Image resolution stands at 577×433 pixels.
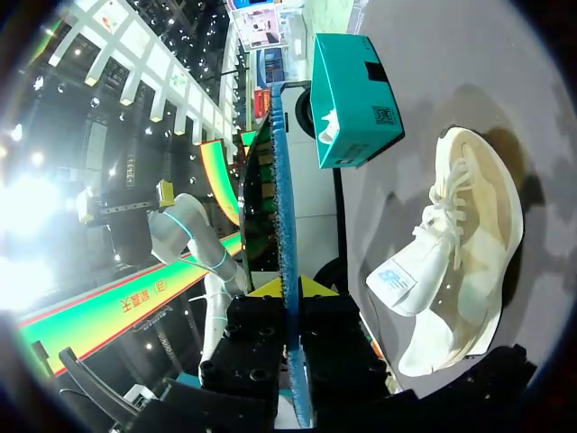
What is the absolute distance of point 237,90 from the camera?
22.717ft

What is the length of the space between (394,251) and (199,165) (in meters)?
7.586

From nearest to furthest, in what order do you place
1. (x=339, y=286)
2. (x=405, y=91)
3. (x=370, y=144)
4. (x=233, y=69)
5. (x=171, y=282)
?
(x=405, y=91) < (x=370, y=144) < (x=339, y=286) < (x=171, y=282) < (x=233, y=69)

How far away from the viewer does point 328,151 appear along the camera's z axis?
17.96 inches

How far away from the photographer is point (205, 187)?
684.6 centimetres

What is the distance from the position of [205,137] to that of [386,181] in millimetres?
7864

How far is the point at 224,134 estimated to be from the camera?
275.97 inches

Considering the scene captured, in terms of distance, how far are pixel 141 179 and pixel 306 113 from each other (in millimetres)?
5025

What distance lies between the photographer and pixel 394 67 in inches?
10.67

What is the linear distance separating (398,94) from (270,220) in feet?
8.623

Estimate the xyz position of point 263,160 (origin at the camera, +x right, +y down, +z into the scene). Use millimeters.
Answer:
(-437, -717, 2820)

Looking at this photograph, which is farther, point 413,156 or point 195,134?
point 195,134

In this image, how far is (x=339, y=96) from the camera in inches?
12.51

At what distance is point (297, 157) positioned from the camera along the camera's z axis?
8.452ft

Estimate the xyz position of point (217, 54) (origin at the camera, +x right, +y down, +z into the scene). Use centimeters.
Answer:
(-349.8, -714.6, 630.4)

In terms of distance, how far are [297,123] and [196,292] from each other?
674.0 cm

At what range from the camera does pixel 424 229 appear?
0.507 feet

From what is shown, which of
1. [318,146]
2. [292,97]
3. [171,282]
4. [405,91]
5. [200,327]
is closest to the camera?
[405,91]

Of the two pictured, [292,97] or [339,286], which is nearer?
[339,286]

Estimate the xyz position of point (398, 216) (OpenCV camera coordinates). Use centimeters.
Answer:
(24.3, 2.2, 39.0)

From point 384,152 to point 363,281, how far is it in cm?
49.9

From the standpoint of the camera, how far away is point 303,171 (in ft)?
8.430

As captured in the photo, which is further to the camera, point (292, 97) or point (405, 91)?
point (292, 97)
